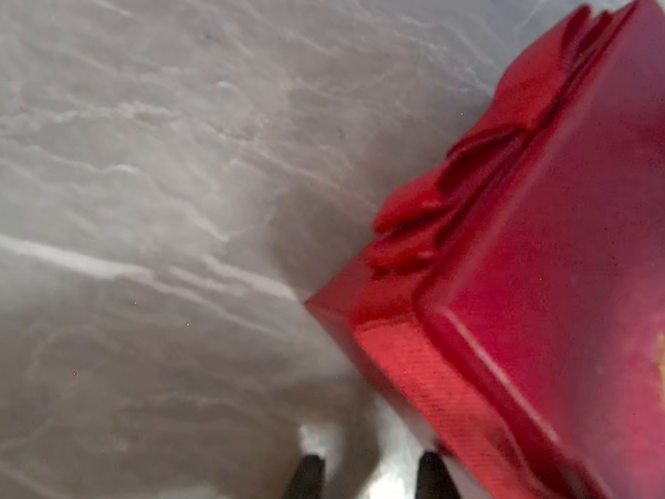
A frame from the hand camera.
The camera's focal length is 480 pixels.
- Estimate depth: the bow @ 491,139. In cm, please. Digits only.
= 7.1
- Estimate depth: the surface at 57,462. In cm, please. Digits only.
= 8.9
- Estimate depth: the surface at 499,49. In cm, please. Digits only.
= 12.8
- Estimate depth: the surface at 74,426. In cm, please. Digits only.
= 9.0
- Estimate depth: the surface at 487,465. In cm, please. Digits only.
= 6.9
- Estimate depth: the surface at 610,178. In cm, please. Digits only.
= 7.3
